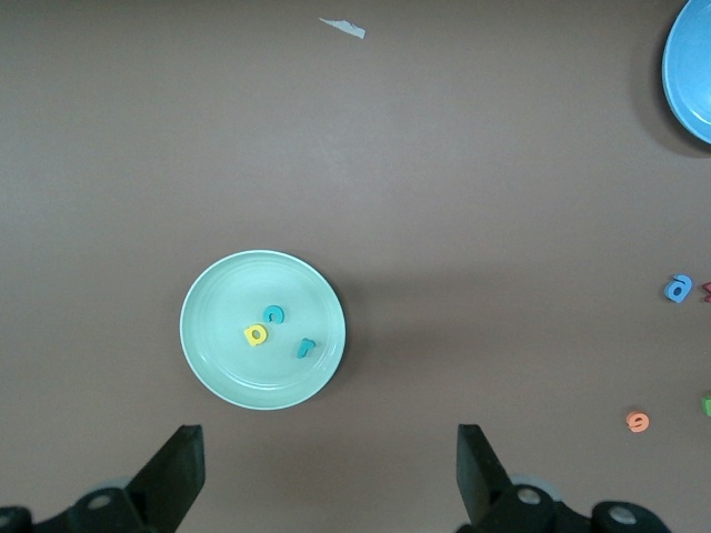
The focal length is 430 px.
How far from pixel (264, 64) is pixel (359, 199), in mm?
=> about 188mm
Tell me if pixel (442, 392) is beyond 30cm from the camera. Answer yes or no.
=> yes
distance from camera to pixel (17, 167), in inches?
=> about 20.0in
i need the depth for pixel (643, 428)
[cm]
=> about 55.3cm
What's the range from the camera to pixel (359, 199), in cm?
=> about 51.5cm
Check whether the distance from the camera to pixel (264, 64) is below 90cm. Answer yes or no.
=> yes
